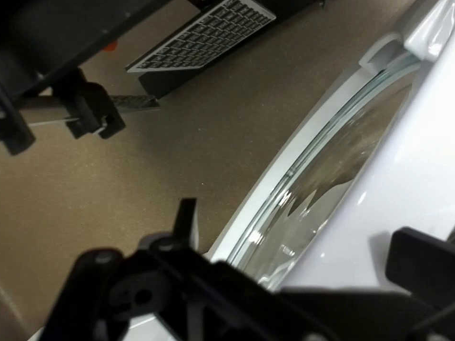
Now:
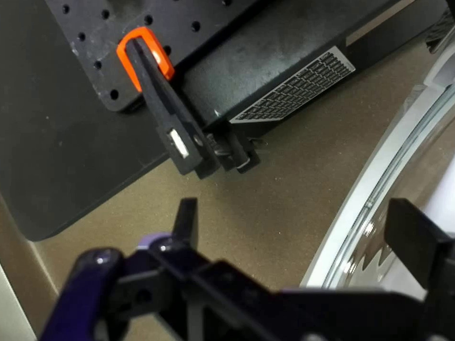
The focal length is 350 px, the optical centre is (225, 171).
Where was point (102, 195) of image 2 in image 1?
out of view
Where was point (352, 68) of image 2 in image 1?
[272, 16]
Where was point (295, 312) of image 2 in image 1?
on the gripper
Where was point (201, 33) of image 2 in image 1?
out of view
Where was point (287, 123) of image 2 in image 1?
[210, 71]
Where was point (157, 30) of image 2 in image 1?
out of view
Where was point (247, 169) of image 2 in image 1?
[109, 134]
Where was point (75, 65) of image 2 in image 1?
out of view
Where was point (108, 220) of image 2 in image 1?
[23, 169]
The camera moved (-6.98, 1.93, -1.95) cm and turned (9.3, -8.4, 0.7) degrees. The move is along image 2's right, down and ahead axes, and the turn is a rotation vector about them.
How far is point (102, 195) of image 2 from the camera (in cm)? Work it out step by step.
Match in image 1: out of view, so can't triangulate
Depth ≈ 27.5 cm
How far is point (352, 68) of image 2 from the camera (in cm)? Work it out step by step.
Match in image 1: (272, 16)
Lens distortion: small
Without the rotation = (272, 16) rotated by (-9.3, 8.4, -0.7) degrees = (320, 76)
Disparity in x = 320 - 352 = -32 px
Pixels from centre = 320 - 225 = 95 px
Depth = (focal length * move right - pixels from centre * move ahead) / disparity = (350 * (-6.98) - 95 * (-1.95)) / (-32) = (-2443 - (-185.25)) / (-32) = -2257.75 / (-32) = 70.6 cm
